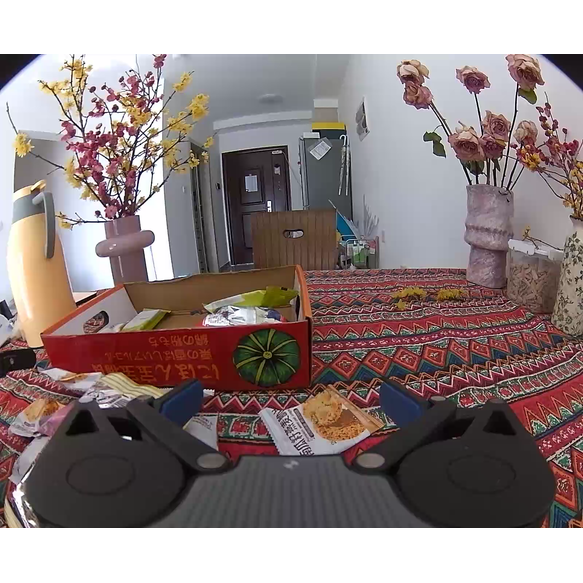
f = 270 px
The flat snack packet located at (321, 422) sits 186 mm from the camera.
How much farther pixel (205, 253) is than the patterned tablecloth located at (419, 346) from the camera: 3282 mm.
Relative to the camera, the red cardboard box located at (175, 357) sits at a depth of 228 mm.
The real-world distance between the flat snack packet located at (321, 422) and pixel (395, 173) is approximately 1671 mm.
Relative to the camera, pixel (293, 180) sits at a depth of 4227 mm.
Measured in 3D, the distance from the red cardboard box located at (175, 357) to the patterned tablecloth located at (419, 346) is 269 mm.
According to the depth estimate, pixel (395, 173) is 1410 mm from the camera.
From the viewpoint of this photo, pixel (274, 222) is 1196 mm away.
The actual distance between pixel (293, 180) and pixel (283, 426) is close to 4714 mm.
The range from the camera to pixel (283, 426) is 181 mm.
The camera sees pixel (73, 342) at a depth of 221 mm.
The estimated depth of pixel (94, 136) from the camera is 333 mm.
